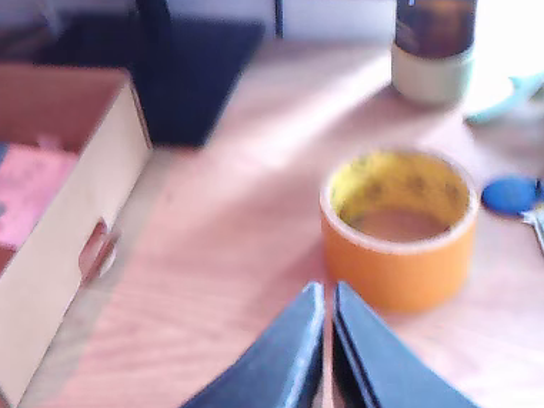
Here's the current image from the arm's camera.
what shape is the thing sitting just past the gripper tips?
It's a short, hollow ring, like a roll of tape.

What's the camera's distance to the pinkish card located at (12,194)?
466 mm

I want to know how far the box located at (33,293) is from the camera.
347 mm

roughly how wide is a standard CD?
A standard CD is about 12 cm across.

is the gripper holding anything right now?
No, there's nothing held between its fingers.

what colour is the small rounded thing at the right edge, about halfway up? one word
Blue

